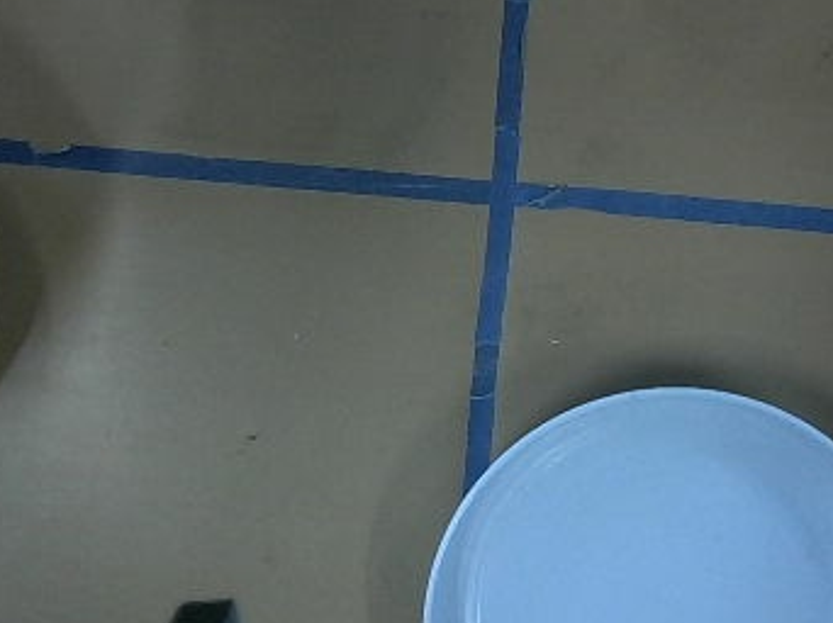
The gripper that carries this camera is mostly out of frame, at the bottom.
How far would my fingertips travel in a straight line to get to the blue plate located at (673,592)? 34 cm
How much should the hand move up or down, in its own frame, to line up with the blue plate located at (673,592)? down by 13 cm
